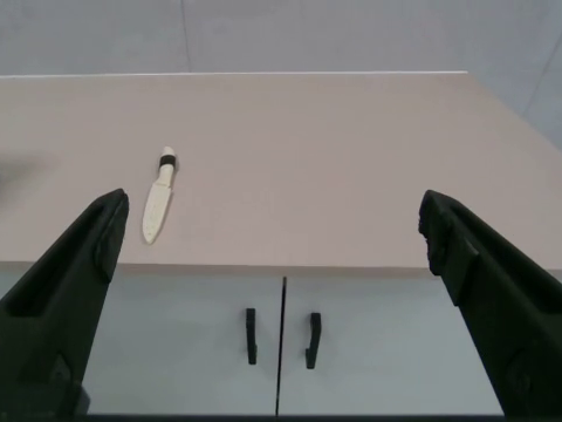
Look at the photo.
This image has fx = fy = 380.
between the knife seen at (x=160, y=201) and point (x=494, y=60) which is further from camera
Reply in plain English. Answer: point (x=494, y=60)
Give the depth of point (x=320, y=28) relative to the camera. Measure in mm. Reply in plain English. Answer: 813 mm.
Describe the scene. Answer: A plain, light pinkish-beige countertop sits above pale cabinet doors with dark handles, with a grey wall behind. A pale knife-shaped object with a dark band lies on the left part of the counter. Two dark gripper fingers reach in from the left and right edges.
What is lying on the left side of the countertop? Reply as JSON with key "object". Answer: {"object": "knife"}
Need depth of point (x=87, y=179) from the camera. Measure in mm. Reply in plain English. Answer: Roughly 479 mm.
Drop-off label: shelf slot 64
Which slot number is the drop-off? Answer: Slot 64
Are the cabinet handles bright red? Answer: No, they're black.
